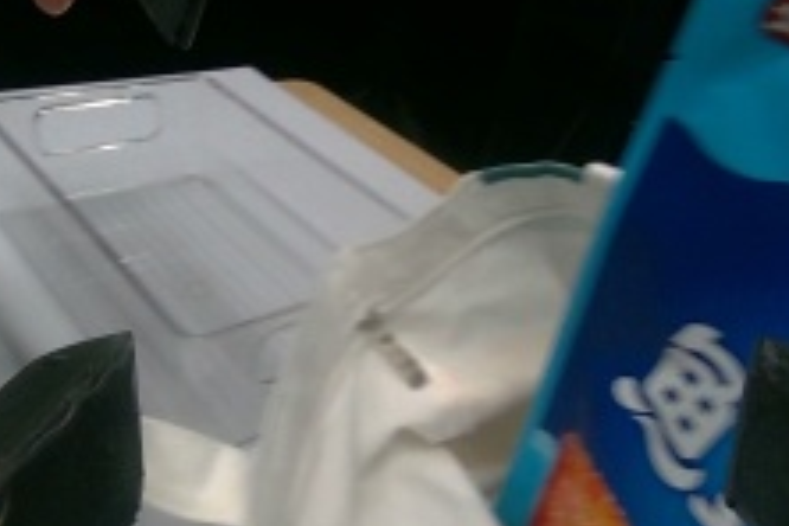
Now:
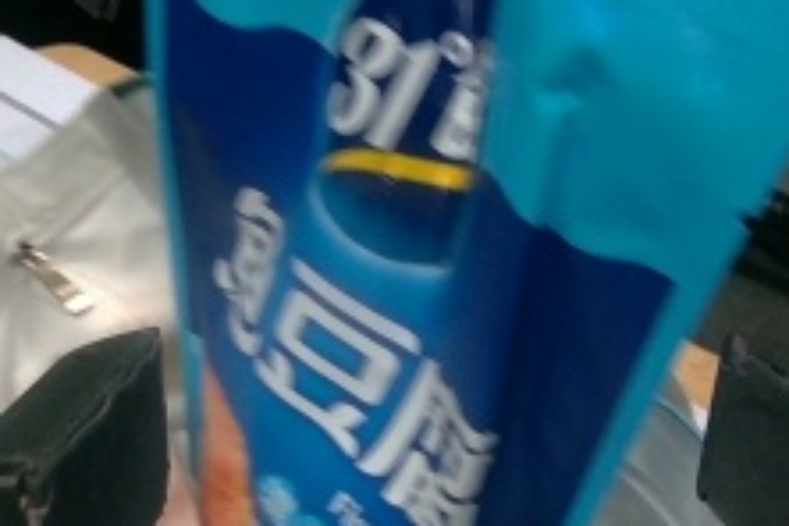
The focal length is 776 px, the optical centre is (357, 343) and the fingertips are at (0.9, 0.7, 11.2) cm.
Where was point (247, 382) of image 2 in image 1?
[670, 515]
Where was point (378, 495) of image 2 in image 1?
out of view
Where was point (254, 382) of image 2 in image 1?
[682, 518]
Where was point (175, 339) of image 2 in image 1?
[509, 430]
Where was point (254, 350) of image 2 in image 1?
[689, 486]
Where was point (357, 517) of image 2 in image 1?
out of view
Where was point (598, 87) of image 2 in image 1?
out of view
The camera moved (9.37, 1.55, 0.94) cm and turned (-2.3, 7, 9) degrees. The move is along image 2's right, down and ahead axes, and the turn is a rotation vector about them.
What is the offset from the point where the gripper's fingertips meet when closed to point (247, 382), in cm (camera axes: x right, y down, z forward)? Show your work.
Match in image 1: (670, 515)
Lens distortion: small
Corrected for the turn = (670, 515) rotated by (2.3, -7, -9) degrees = (582, 435)
Parallax in x = 582 - 247 = 335 px
Pixels from centre = 582 - 357 = 225 px
Depth = (focal length * move right - pixels from centre * move ahead) / parallax = (776 * 9.37 - 225 * 0.94) / 335 = (7271.12 - 211.5) / 335 = 7059.62 / 335 = 21.1 cm
Right of the camera = (x - centre x) * depth / focal length = (247 - 357) * 21.1 / 776 = -3.0 cm
Down from the camera = (y - centre y) * depth / focal length = (382 - 343) * 21.1 / 776 = 1.1 cm
From the fingertips = (right, down, depth) - fingertips = (-3.0, 1.1, 21.1) - (0.9, 0.7, 11.2) = (-3.9, 0.4, 9.9) cm
Would the fingertips close on that exact spot? no
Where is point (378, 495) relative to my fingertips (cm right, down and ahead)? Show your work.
Match in image 1: out of view, so can't triangulate
Depth ≈ 17.8 cm
Right of the camera = (x - centre x) * depth / focal length = (378 - 357) * 17.8 / 776 = 0.5 cm
Down from the camera = (y - centre y) * depth / focal length = (495 - 343) * 17.8 / 776 = 3.5 cm
From the fingertips = (right, down, depth) - fingertips = (0.5, 3.5, 17.8) - (0.9, 0.7, 11.2) = (-0.4, 2.8, 6.6) cm
Would the fingertips close on that exact spot? no
